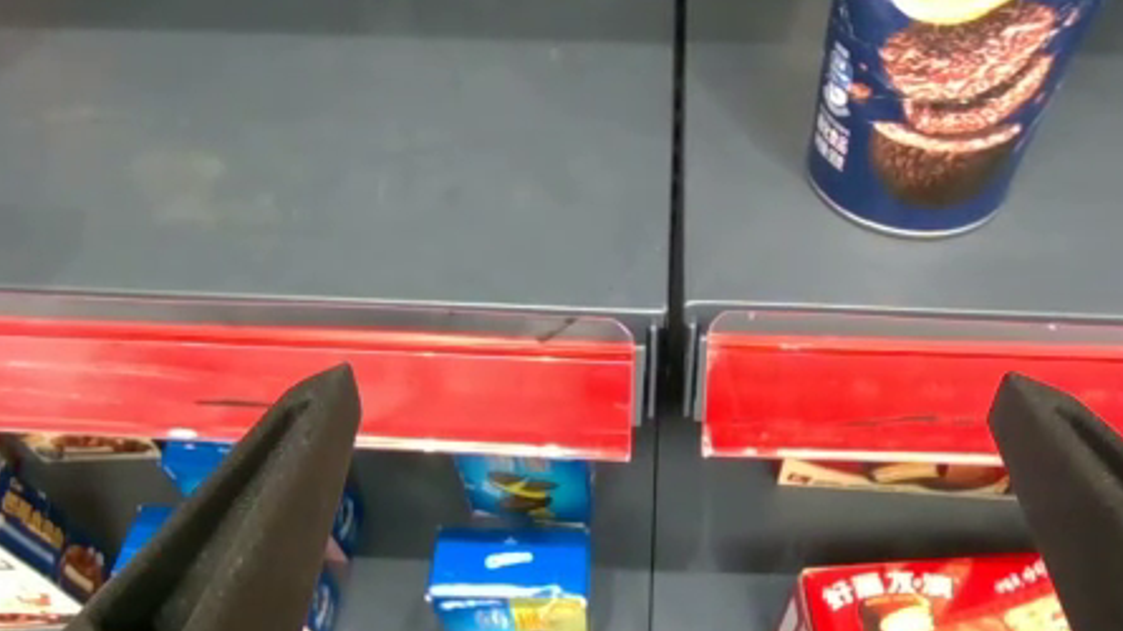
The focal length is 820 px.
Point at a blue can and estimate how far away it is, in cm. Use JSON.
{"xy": [955, 39], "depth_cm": 21.2}
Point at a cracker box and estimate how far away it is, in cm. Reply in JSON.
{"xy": [914, 627], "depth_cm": 50.1}
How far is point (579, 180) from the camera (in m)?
0.285
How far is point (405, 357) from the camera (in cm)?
25.3
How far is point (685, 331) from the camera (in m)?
0.262
